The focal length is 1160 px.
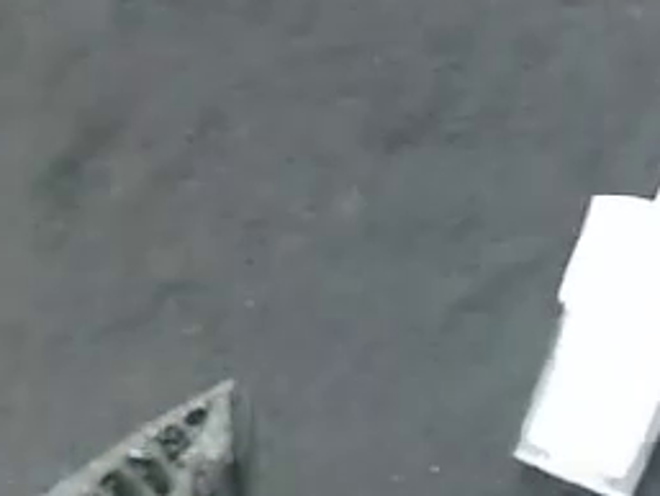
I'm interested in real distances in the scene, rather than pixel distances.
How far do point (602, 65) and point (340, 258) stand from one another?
52mm

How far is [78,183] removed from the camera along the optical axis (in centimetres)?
19.8

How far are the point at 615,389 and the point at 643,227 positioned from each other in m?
0.02

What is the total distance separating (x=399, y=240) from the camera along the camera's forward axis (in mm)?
185

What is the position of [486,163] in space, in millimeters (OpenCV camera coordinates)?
(25, -13, 185)

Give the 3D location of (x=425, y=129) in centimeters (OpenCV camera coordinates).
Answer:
(1.5, -1.9, 18.8)

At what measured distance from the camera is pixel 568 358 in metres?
0.17

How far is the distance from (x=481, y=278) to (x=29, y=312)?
7.5 cm

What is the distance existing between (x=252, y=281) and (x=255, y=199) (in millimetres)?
14

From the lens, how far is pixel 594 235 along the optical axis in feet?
0.55

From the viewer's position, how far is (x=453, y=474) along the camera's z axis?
17.5cm

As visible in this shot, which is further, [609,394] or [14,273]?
[14,273]

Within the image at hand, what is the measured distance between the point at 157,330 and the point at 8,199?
1.43 inches

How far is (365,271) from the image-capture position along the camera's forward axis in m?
0.18

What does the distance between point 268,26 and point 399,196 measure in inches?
1.51

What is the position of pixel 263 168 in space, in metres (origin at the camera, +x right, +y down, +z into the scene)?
(-0.011, -0.013, 0.192)

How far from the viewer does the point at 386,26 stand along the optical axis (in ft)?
0.64

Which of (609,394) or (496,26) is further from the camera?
(496,26)

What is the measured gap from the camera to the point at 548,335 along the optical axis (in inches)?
6.97

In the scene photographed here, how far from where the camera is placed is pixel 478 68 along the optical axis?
0.621 feet
